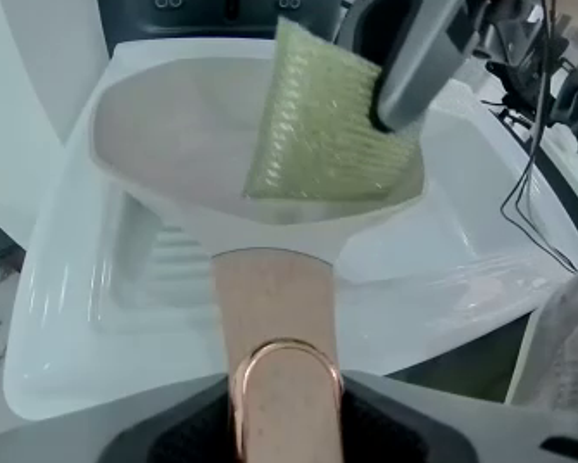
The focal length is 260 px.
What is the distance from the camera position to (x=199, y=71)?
29.1 centimetres

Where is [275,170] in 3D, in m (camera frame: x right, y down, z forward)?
(-0.007, -0.031, 0.131)

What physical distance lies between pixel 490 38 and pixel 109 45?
0.582 meters

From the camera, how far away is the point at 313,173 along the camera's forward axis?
0.137 meters

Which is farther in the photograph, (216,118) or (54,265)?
(216,118)

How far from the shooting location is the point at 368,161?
14.6cm

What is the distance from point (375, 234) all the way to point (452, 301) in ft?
0.612

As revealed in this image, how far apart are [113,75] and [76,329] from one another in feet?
1.047

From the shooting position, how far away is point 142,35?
15.45 inches

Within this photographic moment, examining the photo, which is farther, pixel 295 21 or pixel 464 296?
pixel 295 21

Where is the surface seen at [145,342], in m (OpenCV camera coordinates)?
(-0.093, 0.071, 0.147)

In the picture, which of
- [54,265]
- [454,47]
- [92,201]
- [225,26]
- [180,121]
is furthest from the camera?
[225,26]

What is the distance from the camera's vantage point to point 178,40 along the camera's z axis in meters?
0.337

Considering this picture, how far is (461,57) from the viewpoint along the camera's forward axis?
0.110 meters

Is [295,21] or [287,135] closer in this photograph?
[287,135]

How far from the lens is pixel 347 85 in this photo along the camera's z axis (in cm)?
12.1

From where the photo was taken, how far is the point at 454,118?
1.443ft

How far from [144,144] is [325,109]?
205 millimetres

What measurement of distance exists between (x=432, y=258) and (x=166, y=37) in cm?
62.0

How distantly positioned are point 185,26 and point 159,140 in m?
0.333

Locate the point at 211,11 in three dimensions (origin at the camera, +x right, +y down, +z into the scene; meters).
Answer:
(-0.143, -0.419, 0.404)

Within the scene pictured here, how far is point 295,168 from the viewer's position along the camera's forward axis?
13.3cm

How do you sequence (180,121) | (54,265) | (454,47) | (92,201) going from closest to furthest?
(454,47), (54,265), (92,201), (180,121)
